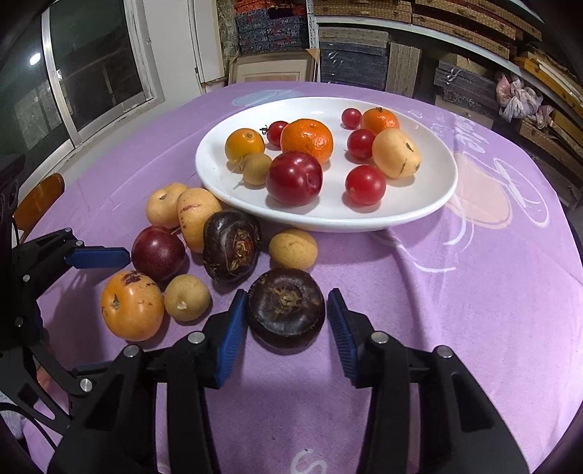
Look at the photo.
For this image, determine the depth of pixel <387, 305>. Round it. 12 cm
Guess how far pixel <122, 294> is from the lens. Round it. 10 cm
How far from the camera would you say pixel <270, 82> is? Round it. 57 cm
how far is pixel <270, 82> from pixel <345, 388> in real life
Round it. 75 cm
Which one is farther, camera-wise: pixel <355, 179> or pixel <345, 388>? Pixel <355, 179>
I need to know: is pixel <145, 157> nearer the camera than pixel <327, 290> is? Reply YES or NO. NO
